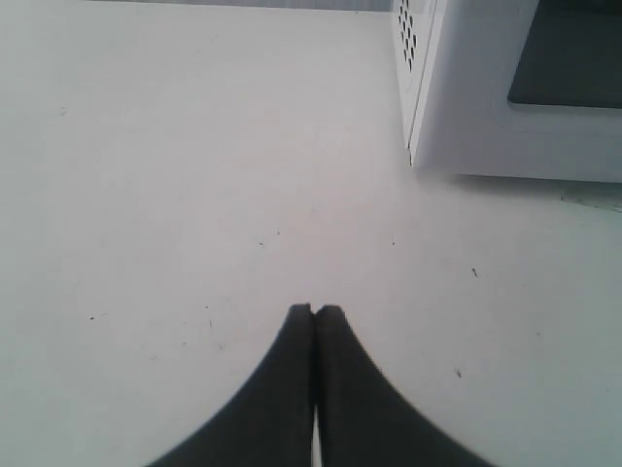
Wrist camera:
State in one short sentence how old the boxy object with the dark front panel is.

I can't tell its age from the photo.

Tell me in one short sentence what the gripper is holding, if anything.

The gripper doesn't appear to be holding anything.

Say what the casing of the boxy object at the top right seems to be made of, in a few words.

Painted metal or plastic

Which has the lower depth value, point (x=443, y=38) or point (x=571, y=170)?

point (x=443, y=38)

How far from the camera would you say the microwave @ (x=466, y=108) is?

about 32.6 cm

